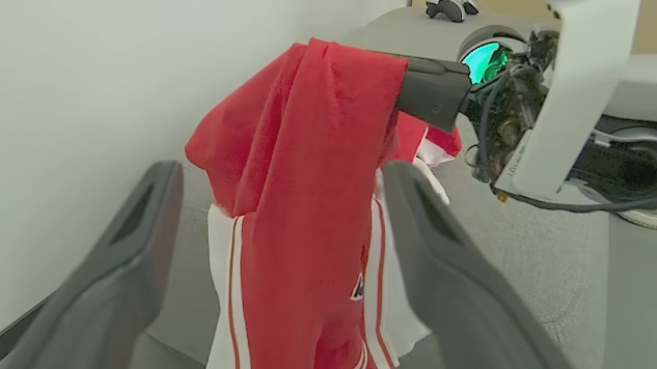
Q: At what distance from the camera does point (63, 220) appear in cm?
A: 83.8 cm.
Q: In three-dimensional space, how far apart are point (63, 220) and point (26, 287) in cm?
A: 11.9 cm.
Q: Give me the depth of point (42, 52). Report lengths in cm.
A: 68.5 cm.
